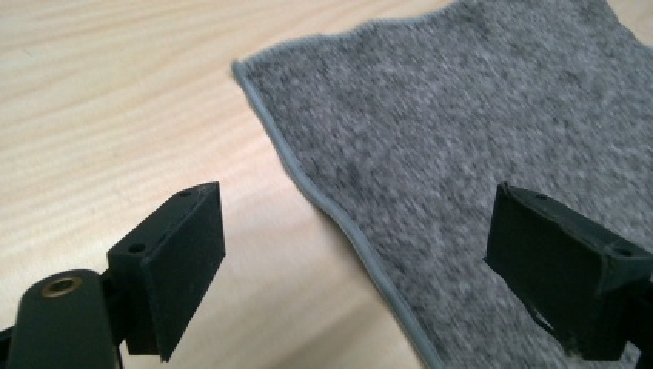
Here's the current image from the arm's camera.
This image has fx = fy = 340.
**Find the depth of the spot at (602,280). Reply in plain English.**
Around 6.2 cm.

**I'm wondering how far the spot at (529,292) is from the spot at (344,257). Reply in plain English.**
Approximately 7.1 cm.

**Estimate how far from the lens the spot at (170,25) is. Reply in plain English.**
Estimated at 19.2 cm.

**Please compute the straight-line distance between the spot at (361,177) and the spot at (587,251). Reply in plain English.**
approx 10.0 cm

